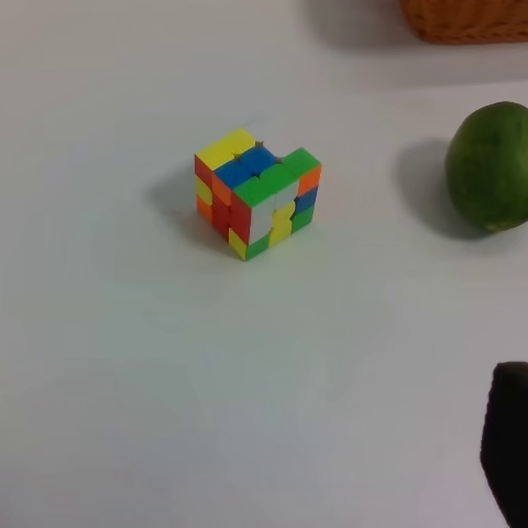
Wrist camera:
<question>Gripper pointing at the puzzle cube @ 259,190 with under 2.2 centimetres of offset from its axis?</question>
<answer>no</answer>
<question>What's the depth of the puzzle cube @ 259,190 in this frame? Answer in cm. Roughly is fine.</question>
<answer>It's about 31 centimetres away.</answer>
<question>How far forward along the tool axis does the green lemon @ 493,164 sit relative to the gripper's fingertips? Answer in cm. Roughly is fine.</question>
<answer>The green lemon @ 493,164: 21 centimetres.</answer>
<question>What lateral offset separates the green lemon @ 493,164 from the gripper's fingertips? Answer in cm. Roughly is fine.</question>
<answer>Close to 14 centimetres right.</answer>
